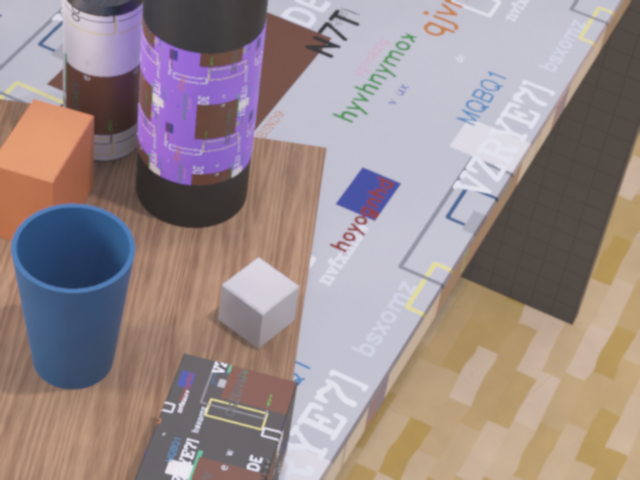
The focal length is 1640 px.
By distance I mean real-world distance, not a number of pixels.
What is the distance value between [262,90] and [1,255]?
0.808 feet

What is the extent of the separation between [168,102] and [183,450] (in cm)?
23.9

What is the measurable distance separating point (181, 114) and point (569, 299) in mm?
1028

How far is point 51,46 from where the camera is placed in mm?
1202

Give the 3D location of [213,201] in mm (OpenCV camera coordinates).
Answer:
(-70, -25, 1073)

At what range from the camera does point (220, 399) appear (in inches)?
35.76

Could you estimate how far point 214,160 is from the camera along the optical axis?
104.6 centimetres

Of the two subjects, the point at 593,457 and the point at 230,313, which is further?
the point at 593,457

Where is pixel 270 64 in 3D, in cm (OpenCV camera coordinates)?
(-3.7, -13.0, 121.5)

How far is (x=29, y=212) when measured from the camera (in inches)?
40.83

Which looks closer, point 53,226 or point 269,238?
point 53,226

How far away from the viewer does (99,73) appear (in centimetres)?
106.0

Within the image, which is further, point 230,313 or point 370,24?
point 370,24

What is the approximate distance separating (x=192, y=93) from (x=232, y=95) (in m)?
0.026

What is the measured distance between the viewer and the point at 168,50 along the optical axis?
0.985 metres

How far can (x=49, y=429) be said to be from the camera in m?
0.961

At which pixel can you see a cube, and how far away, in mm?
(258, 302), 1002 mm

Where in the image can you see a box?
[45,163]

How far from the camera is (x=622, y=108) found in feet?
5.727
